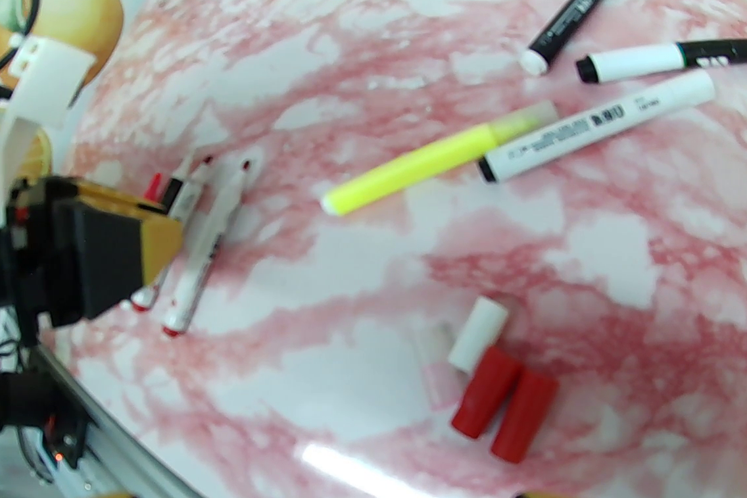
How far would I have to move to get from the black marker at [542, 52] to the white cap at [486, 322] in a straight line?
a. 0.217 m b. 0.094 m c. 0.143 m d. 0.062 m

c.

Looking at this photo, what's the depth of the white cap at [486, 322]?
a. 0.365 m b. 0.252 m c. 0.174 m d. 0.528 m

c.

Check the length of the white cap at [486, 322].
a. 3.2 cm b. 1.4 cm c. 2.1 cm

a.

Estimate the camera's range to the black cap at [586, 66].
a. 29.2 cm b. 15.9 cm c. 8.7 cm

b.

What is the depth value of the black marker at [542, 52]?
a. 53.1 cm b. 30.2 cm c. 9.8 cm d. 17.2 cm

d.

